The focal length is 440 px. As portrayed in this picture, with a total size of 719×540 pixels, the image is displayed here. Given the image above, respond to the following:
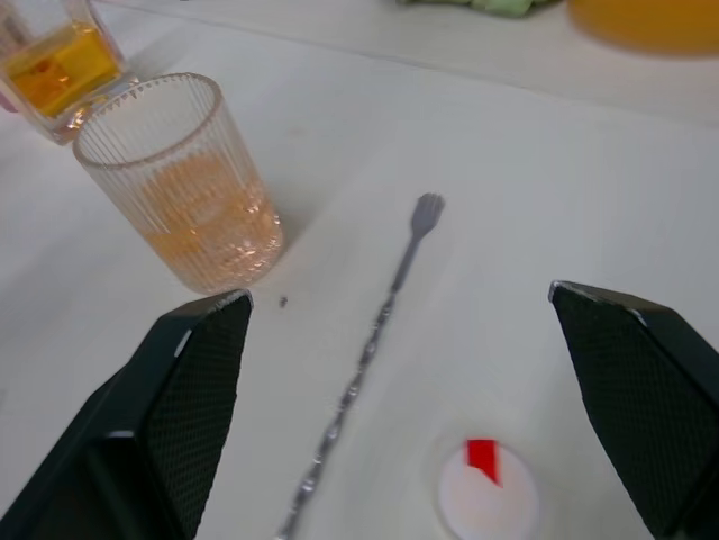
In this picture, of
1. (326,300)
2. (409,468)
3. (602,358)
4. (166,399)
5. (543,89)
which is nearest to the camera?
(166,399)

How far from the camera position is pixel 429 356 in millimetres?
203

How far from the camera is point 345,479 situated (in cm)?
17.7

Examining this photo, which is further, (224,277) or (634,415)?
(224,277)

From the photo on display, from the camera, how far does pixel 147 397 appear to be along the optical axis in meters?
0.06

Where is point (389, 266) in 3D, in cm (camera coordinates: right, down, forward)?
(1.5, 0.2, 23.7)

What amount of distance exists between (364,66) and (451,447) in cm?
29.7

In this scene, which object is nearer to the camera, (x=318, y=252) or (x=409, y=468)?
(x=409, y=468)

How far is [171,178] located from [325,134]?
5.77 inches

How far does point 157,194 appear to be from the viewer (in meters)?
0.19

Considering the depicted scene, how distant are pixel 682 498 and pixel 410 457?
4.94 inches

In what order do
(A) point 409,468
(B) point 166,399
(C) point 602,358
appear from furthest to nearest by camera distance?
(A) point 409,468 > (C) point 602,358 > (B) point 166,399

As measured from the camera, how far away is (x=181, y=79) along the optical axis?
0.21 meters

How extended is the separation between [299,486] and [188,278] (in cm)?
12.4

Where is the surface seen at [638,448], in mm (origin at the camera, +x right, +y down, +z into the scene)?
(46, 31, 72)

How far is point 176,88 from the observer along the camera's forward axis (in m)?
0.21

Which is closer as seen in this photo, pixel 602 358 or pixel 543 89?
pixel 602 358

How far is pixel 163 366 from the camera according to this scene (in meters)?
0.07

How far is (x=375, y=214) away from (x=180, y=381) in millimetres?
203

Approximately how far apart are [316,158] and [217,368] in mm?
235

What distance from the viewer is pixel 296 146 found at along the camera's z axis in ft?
1.01

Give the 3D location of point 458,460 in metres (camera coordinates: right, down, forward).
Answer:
(0.038, 0.077, 0.170)

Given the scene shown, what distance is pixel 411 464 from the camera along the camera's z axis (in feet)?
0.58
